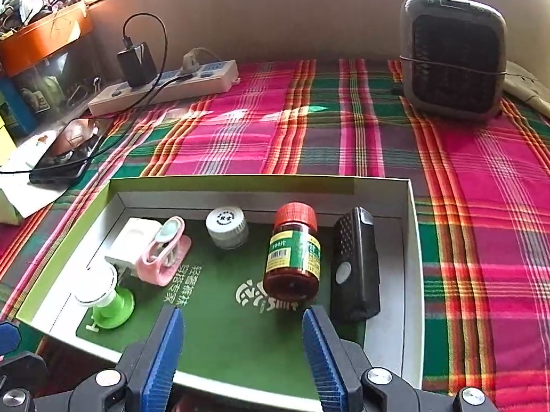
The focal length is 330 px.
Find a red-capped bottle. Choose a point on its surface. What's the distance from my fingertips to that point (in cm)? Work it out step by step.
Where the fingertips would meet: pixel (242, 322), depth ≈ 12.9 cm
Red-capped bottle: pixel (293, 260), depth ≈ 17.4 cm
Ahead = object depth - fingertip depth = 17.4 - 12.9 = 4.5 cm
Right of the fingertips ≈ 2.8 cm
Down from the fingertips ≈ -2.1 cm
Total distance = √(ahead² + right² + down²) = √(4.5² + 2.8² + (-2.1)²) = 5.7 cm
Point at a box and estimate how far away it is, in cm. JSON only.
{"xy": [50, 308], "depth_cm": 21.3}
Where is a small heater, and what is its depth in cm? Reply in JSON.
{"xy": [453, 39], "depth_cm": 22.8}
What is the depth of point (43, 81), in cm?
52.0
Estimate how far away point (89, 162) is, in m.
0.380
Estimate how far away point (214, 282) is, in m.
0.214
